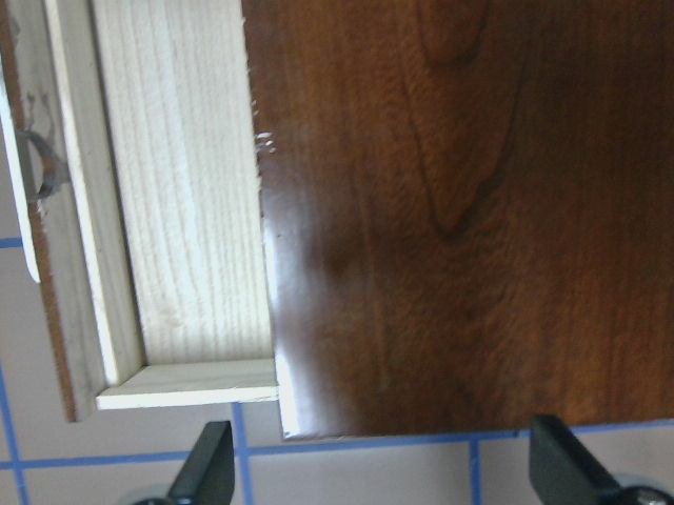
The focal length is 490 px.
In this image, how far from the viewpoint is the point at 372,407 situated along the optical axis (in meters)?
0.280

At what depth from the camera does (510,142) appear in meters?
0.257

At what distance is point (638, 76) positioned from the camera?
251 mm

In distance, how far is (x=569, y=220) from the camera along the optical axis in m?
0.263

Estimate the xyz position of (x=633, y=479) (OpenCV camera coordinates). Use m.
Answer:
(0.315, 0.242, 0.522)

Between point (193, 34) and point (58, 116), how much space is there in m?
0.103

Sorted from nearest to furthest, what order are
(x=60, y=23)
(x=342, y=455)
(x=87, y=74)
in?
(x=60, y=23)
(x=87, y=74)
(x=342, y=455)

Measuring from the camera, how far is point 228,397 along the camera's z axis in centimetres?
31.8

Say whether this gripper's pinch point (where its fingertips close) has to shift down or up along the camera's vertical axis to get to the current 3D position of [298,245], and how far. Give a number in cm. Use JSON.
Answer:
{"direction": "up", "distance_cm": 6.2}

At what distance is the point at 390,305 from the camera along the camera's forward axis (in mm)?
271

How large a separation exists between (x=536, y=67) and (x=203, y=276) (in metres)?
0.255

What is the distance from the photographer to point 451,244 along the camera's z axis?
0.870 feet

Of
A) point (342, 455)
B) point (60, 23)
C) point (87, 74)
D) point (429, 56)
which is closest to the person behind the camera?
point (429, 56)

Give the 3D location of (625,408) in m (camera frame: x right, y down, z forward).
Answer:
(0.164, 0.089, 0.280)

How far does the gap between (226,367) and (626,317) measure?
260mm

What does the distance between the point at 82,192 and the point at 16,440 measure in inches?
14.08

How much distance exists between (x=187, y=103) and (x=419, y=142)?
17.6 centimetres

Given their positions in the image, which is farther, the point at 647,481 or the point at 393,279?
the point at 647,481

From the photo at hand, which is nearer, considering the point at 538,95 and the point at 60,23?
the point at 538,95

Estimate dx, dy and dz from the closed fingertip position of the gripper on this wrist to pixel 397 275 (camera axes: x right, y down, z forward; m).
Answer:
(0.019, -0.046, 0.108)

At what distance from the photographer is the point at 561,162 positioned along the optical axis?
0.847ft

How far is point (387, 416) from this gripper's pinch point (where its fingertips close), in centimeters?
12.7

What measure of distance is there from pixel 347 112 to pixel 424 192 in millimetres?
59

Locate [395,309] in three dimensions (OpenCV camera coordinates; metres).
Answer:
(0.031, 0.031, 0.271)

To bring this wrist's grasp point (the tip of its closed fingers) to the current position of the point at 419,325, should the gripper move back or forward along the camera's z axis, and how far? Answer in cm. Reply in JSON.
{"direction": "forward", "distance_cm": 11.2}

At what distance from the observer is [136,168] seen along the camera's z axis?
0.348m

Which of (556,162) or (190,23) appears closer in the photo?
(556,162)
